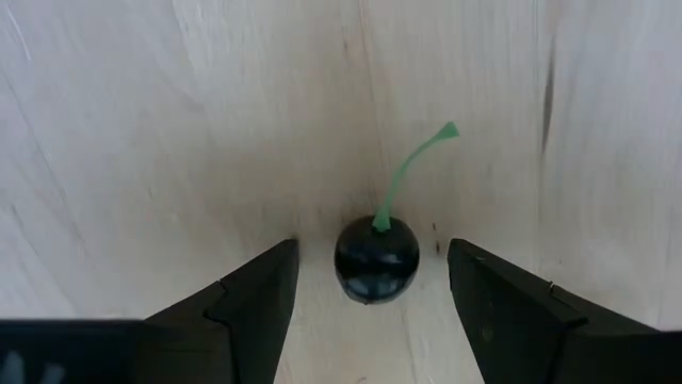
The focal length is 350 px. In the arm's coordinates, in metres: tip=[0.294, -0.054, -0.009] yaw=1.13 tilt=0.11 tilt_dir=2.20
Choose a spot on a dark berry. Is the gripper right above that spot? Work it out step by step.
Dark berry: pixel (375, 259)
Where the gripper would land: (375, 256)
Offset right in the picture ≈ -0.002 m
Offset up in the picture ≈ 0.007 m
Picture right, in the arm's axes = (cos(yaw), sin(yaw)) = (cos(1.13), sin(1.13)) = (0.427, 0.904)
Picture up, in the arm's axes = (-sin(yaw), cos(yaw)) = (-0.904, 0.427)
Move = offset right × picture right + offset up × picture up = -0.002 × (0.427, 0.904) + 0.007 × (-0.904, 0.427) = (-0.007, 0.001) m
Goal = tip + move = (0.294, -0.054) + (-0.007, 0.001) = (0.287, -0.053) m
Distance to move = √((-0.007)² + 0.001²) = 0.007 m
Lined up (within 0.02 m)? 0.007 < 0.02, so yes
